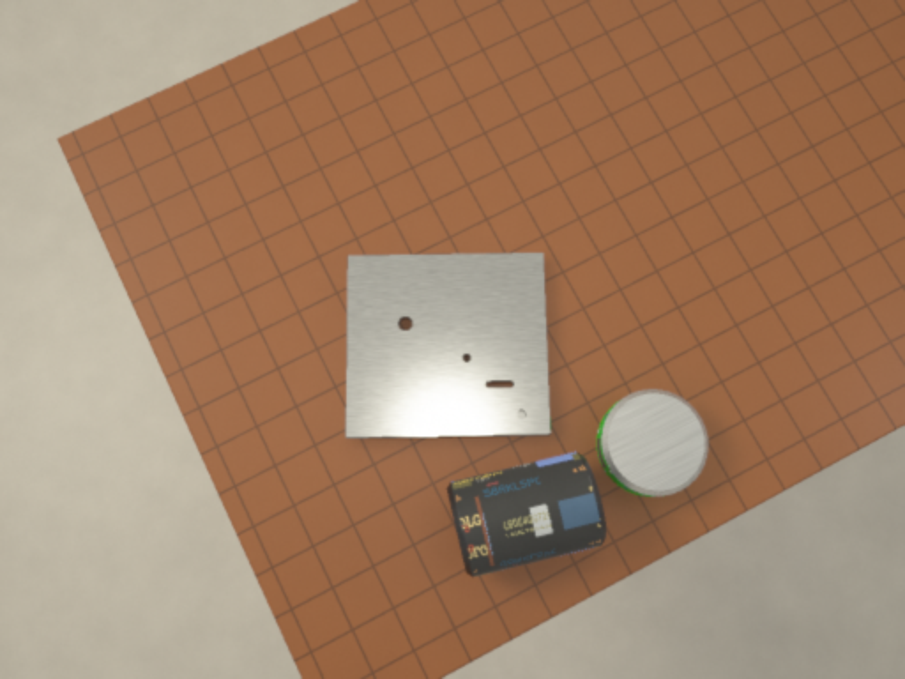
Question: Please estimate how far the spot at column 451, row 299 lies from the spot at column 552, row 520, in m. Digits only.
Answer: 0.21

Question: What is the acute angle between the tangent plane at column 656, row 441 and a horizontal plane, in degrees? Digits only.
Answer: 0

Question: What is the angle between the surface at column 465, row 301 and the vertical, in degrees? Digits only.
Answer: 90

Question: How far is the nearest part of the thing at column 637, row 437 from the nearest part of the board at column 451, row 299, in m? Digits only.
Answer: 0.04

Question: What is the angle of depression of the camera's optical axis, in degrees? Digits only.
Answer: 78

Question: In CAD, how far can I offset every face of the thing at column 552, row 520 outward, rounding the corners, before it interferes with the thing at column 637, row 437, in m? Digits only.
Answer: 0.02

